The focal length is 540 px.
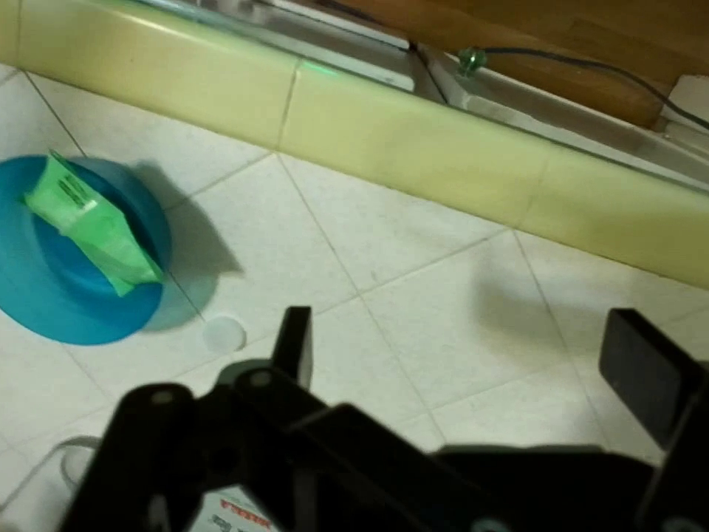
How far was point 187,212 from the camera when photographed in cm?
34.6

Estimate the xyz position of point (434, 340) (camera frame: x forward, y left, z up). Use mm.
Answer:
(374, -55, -51)

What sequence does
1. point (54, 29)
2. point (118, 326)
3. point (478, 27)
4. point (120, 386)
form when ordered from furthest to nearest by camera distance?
point (478, 27) → point (120, 386) → point (118, 326) → point (54, 29)

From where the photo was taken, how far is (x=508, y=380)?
38.5 centimetres

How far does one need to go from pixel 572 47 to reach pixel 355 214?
38.00 inches

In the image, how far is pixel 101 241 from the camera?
29.3 cm

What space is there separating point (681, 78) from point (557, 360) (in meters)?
1.012

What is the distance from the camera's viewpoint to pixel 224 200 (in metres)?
0.341

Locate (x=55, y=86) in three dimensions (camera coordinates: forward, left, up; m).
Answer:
(0.318, 0.175, 0.105)

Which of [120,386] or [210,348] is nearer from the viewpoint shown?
[210,348]

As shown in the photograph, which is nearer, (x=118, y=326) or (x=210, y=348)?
(x=118, y=326)

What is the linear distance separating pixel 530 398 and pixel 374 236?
168mm

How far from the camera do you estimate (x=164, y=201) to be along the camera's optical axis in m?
0.343

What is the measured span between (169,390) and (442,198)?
0.247 metres

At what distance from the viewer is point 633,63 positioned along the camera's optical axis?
3.623 ft

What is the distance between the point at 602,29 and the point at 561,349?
951 millimetres

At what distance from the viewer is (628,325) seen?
5.69 inches

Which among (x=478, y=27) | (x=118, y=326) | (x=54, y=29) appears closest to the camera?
(x=54, y=29)

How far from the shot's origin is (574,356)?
0.373 metres

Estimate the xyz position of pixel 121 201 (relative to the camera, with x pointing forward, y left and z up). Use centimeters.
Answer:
(29.8, 12.8, 3.5)

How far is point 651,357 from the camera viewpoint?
0.134 metres

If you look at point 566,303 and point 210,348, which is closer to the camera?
point 566,303

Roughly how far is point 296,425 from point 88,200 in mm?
239
